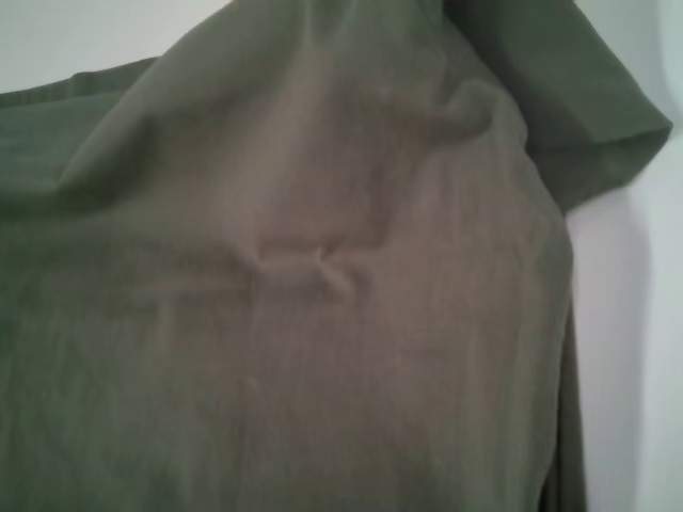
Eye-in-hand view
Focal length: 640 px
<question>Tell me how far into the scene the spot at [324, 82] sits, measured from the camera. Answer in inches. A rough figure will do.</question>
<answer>about 8 in</answer>
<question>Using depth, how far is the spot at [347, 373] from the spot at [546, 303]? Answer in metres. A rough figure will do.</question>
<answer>about 0.07 m</answer>
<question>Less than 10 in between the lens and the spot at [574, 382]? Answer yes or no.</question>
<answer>yes</answer>
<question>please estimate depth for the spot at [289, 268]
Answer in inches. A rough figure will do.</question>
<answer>about 10 in</answer>
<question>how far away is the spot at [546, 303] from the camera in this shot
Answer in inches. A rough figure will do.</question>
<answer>about 8 in</answer>
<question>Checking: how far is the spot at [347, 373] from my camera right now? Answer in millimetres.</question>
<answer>about 230 mm</answer>
